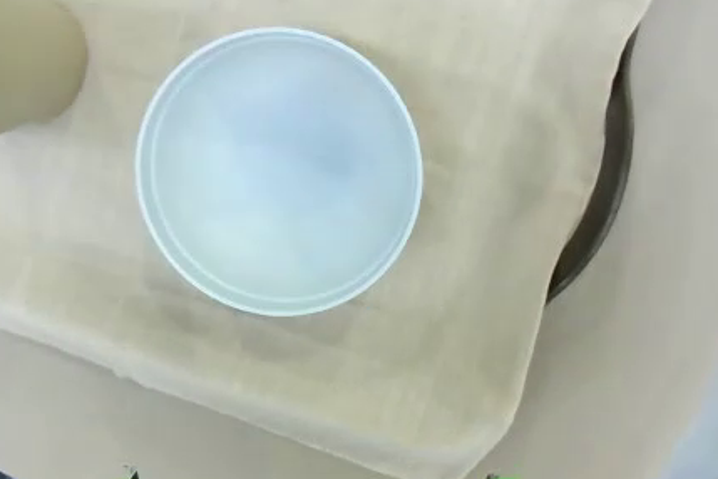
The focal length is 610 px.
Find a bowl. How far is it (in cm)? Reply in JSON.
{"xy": [278, 168], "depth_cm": 27.0}
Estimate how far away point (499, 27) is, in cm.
23.5
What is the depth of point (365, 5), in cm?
24.4
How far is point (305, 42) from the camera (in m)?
0.218
